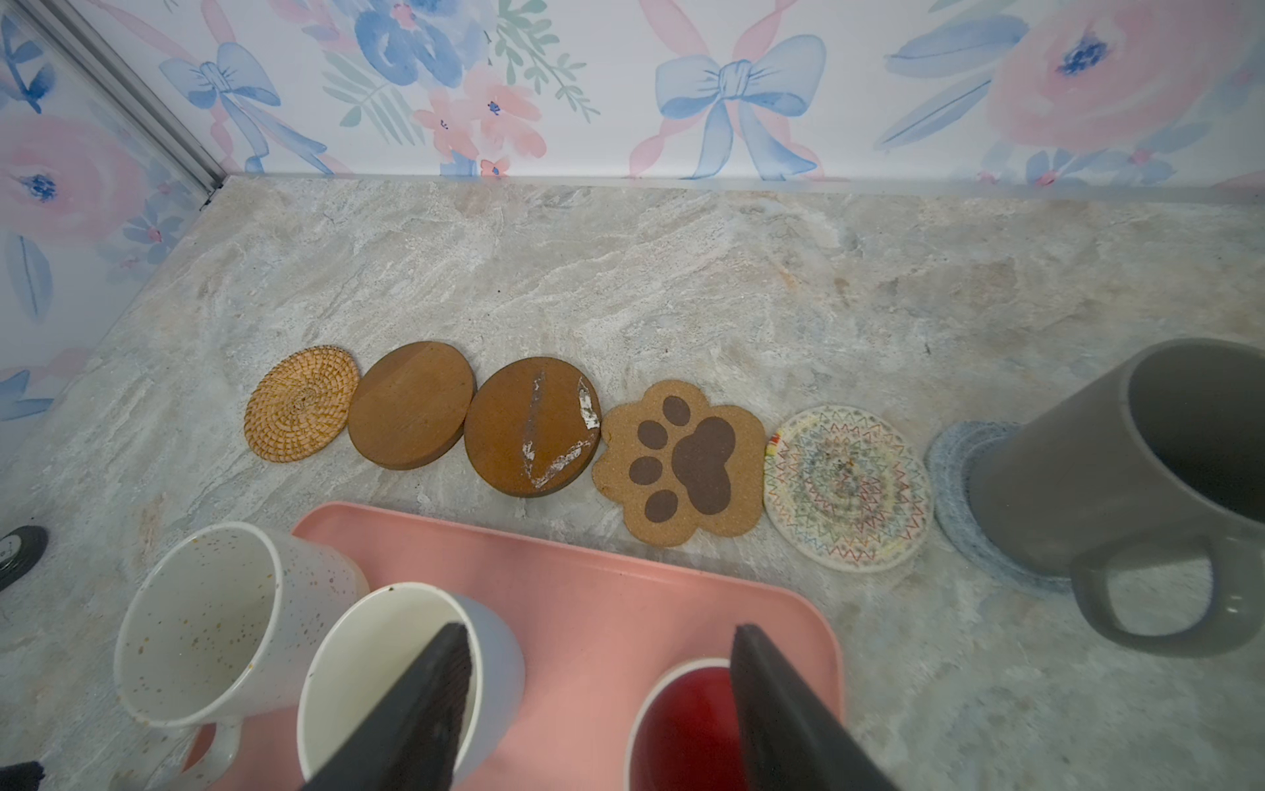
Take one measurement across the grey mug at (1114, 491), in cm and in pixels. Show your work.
Actual size ≈ 12.1 cm
Endpoints: (1114, 369), (1114, 641)
Size in the image = 641 - 369 = 272 px
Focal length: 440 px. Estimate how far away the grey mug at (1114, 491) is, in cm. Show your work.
Distance from the camera = focal length × actual size / size in the image = 440 × 12.1 / 272 = 19.6 cm
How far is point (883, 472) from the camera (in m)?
0.303
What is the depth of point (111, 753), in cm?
29.5
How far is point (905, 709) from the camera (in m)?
0.249
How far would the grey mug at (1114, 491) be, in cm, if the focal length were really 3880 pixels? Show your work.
Distance from the camera = focal length × actual size / size in the image = 3880 × 12.1 / 272 = 172.6 cm
